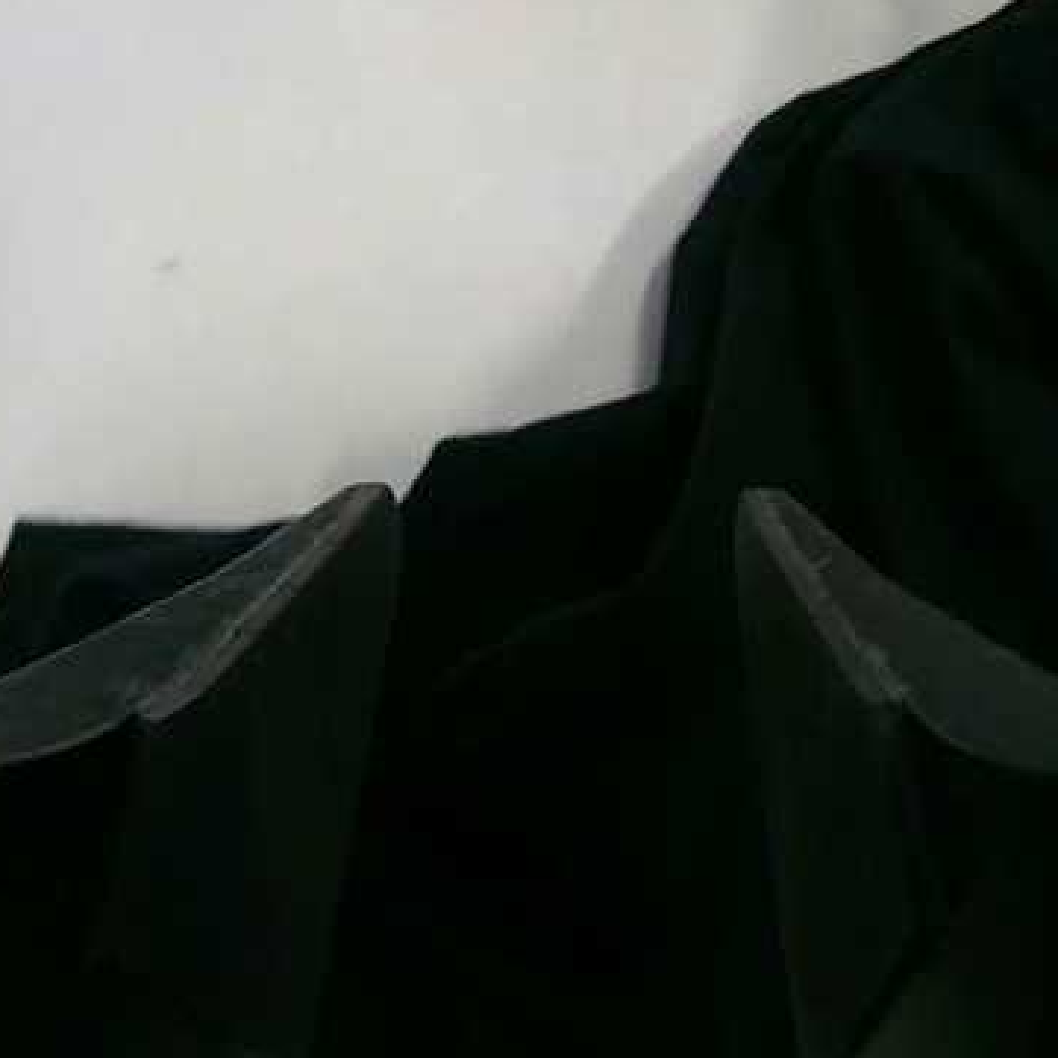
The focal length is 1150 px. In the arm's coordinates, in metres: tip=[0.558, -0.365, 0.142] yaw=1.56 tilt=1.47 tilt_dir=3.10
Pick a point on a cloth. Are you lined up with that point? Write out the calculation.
Cloth: at (1041, 286)
Going straight down, the gripper lands at: (491, 635)
Error right in the picture ≈ 0.112 m
Error up in the picture ≈ 0.085 m
Picture right, in the arm's axes = (cos(yaw), sin(yaw)) = (cos(1.56), sin(1.56)) = (0.011, 1.000)
Picture up, in the arm's axes = (-sin(yaw), cos(yaw)) = (-1.000, 0.011)
Move = error right × picture right + error up × picture up = 0.112 × (0.011, 1.000) + 0.085 × (-1.000, 0.011) = (-0.084, 0.113) m
Target = tip + move = (0.558, -0.365) + (-0.084, 0.113) = (0.474, -0.252) m
Length of the move = √((-0.084)² + 0.113²) = 0.141 m
Lined up (within 0.02 m)? 0.141 ≥ 0.02, so no
